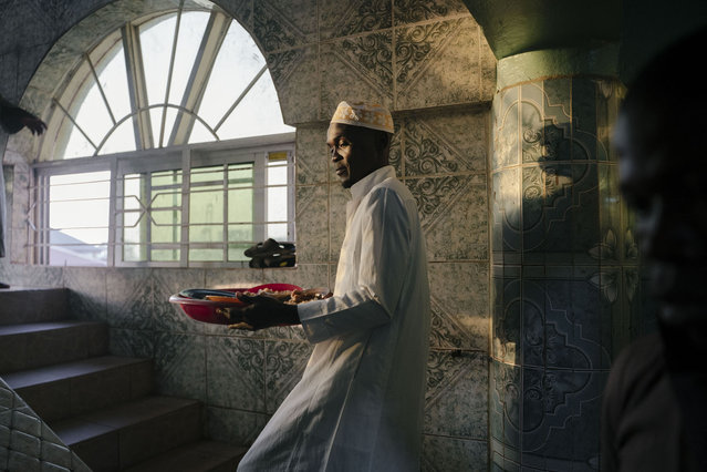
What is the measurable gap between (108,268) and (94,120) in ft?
5.53

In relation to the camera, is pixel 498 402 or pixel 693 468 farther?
pixel 498 402

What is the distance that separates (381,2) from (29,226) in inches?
171

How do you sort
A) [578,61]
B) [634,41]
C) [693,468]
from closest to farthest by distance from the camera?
[693,468], [634,41], [578,61]

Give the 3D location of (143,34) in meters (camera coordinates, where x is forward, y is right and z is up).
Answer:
(4.87, -2.04, 1.94)

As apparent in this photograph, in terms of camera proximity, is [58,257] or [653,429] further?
[58,257]

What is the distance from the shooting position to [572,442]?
226cm

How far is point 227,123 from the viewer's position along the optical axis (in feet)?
14.1

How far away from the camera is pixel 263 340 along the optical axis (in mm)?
3625

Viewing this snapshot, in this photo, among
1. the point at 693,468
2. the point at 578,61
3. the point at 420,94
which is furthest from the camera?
the point at 420,94

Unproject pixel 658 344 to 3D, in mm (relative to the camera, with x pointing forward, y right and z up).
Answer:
(523, 317, -112)

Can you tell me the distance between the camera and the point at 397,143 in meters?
3.19

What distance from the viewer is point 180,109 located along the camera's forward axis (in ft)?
14.7

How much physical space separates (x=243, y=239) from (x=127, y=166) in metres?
1.53

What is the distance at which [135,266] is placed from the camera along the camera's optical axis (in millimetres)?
4559

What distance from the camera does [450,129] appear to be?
3.06 metres

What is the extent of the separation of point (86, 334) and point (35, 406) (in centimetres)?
96

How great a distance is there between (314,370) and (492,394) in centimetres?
135

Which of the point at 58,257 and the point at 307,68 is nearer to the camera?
the point at 307,68

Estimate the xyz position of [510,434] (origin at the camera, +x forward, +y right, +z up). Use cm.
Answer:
(244, 76, -96)

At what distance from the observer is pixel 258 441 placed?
5.94 ft

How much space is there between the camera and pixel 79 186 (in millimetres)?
5094

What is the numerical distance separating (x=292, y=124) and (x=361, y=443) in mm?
2368
